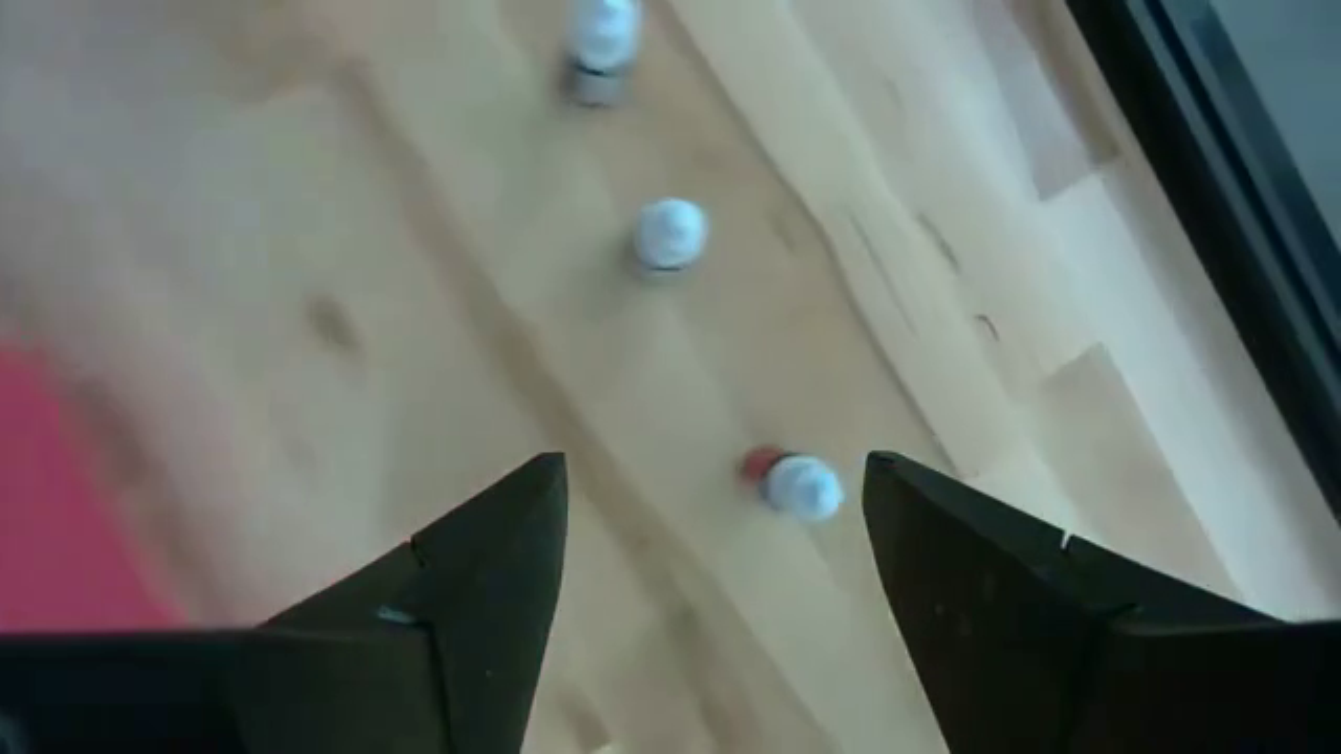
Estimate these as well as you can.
1. The small white-capped bottle at pixel (673, 218) — depth, in cm? Return JSON.
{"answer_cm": 18.6}
2. Determine the physical width of the small white-capped bottle at pixel (673, 218). Use cm. Return JSON.
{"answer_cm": 2.1}
